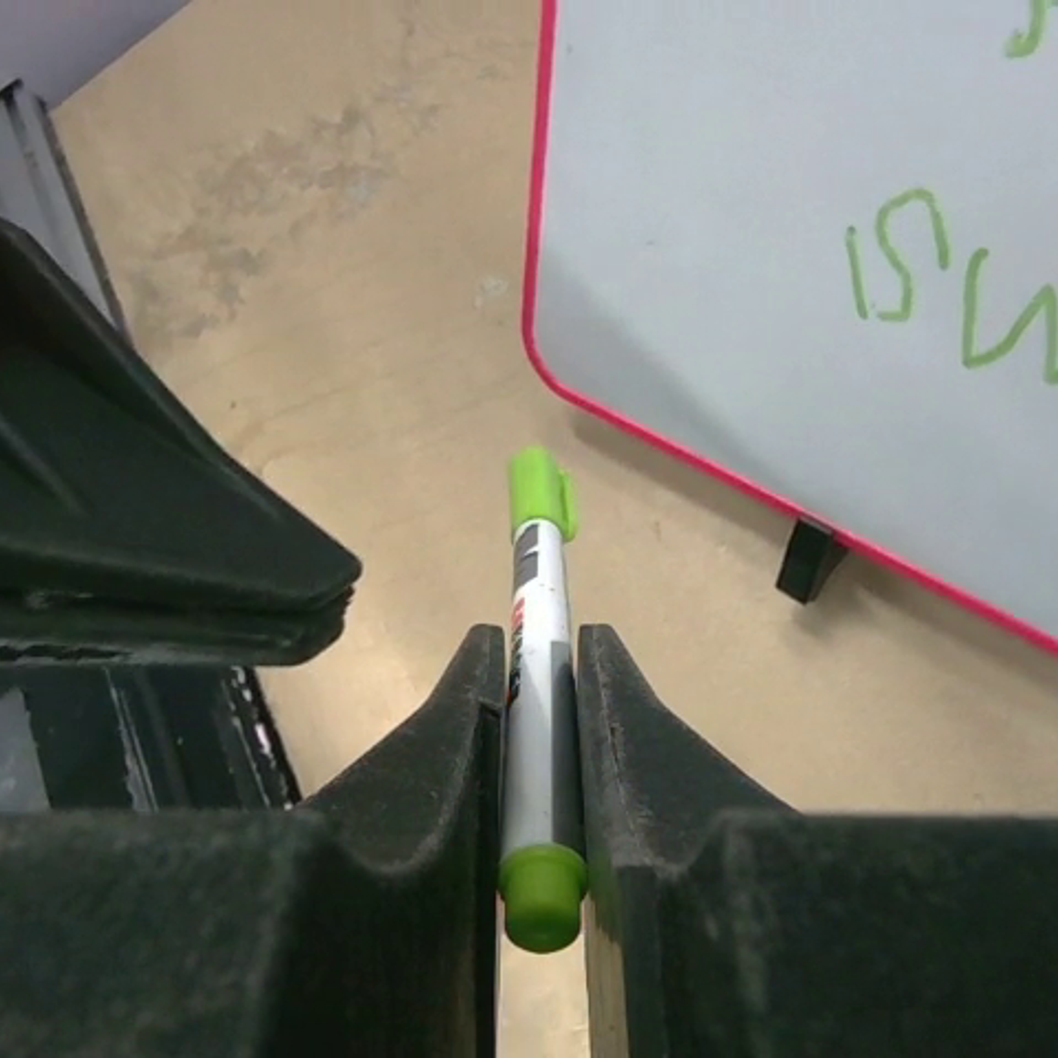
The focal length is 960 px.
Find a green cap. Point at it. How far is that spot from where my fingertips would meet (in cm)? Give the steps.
Where the fingertips would meet: at (546, 643), depth ~ 15.0 cm
Green cap: at (541, 871), depth ~ 9.8 cm
Ahead = object depth - fingertip depth = 9.8 - 15.0 = -5.2 cm
Right of the fingertips ~ 0.0 cm
Down from the fingertips ~ 1.8 cm
Straight-line distance = sqrt(ahead**2 + right**2 + down**2) = sqrt((-5.2)**2 + 0.0**2 + 1.8**2) = 5.5 cm
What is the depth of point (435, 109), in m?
0.498
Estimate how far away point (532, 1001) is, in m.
0.341
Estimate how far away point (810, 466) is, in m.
0.320
